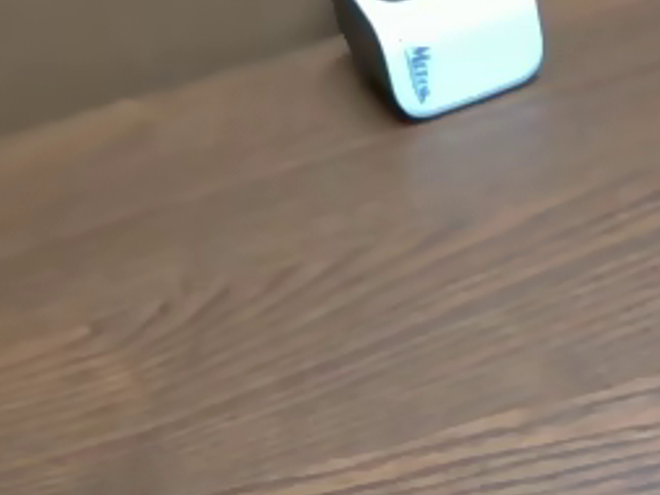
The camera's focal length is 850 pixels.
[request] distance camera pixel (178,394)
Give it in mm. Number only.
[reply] 349
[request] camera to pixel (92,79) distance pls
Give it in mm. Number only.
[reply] 619
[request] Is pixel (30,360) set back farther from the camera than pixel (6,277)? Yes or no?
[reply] no
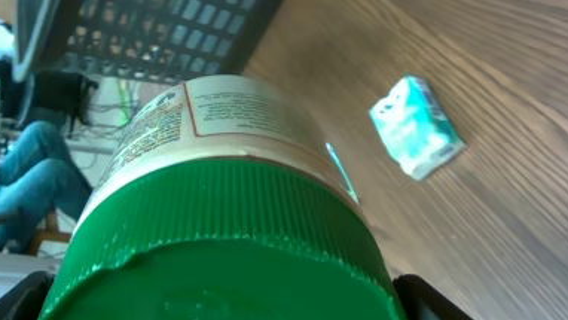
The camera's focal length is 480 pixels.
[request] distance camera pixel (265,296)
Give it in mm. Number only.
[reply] 76
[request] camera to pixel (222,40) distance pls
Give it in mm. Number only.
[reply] 621
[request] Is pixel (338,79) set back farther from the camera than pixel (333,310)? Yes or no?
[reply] yes
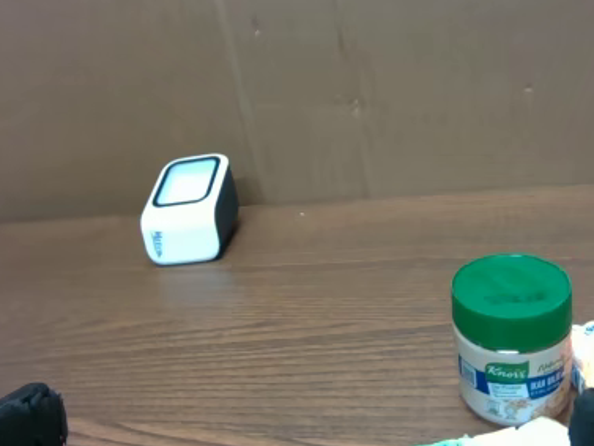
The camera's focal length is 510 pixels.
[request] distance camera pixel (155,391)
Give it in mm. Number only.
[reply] 398
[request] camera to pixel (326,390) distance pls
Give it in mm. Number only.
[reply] 357
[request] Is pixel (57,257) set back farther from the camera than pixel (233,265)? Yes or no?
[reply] yes
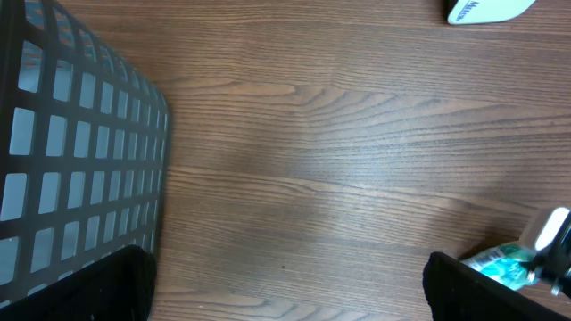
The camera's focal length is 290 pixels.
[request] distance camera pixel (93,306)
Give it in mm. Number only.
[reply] 71
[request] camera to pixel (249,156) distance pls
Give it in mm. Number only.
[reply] 388
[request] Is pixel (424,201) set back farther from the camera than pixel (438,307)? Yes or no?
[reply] yes
